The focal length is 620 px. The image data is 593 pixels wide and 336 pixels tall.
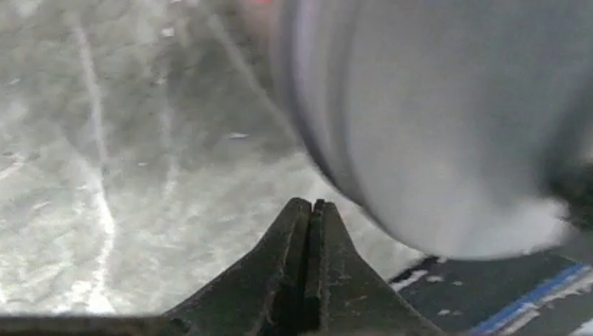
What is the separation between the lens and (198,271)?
6.98 inches

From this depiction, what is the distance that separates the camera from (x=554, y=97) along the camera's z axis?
3.25 inches

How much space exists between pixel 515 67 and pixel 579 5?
0.011 meters

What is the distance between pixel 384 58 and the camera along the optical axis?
69 millimetres

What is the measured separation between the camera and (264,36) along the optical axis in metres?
0.139

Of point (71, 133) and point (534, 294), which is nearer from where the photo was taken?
point (71, 133)

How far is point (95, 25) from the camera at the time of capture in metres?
0.123

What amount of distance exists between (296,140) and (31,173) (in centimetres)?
6.2

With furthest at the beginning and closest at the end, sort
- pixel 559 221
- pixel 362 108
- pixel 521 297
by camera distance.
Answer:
pixel 521 297, pixel 559 221, pixel 362 108

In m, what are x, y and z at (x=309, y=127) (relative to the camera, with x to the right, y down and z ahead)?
(0.002, -0.005, 0.080)

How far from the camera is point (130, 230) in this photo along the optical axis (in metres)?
0.159

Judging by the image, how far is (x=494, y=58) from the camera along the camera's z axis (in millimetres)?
75

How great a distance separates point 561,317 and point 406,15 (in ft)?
0.825

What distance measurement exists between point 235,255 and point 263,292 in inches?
3.56

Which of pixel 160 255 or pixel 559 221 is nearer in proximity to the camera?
pixel 559 221

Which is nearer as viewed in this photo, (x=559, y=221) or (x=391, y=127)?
(x=391, y=127)

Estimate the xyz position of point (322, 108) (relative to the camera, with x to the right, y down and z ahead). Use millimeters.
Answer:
(3, -7, 73)

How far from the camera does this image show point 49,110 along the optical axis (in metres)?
0.131

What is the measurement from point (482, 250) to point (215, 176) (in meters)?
0.079

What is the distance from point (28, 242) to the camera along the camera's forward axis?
0.149m

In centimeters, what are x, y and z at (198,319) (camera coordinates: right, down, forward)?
(-1.2, 1.9, 7.9)

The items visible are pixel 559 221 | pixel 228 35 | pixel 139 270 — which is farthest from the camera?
pixel 139 270

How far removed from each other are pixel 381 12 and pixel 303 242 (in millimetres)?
56
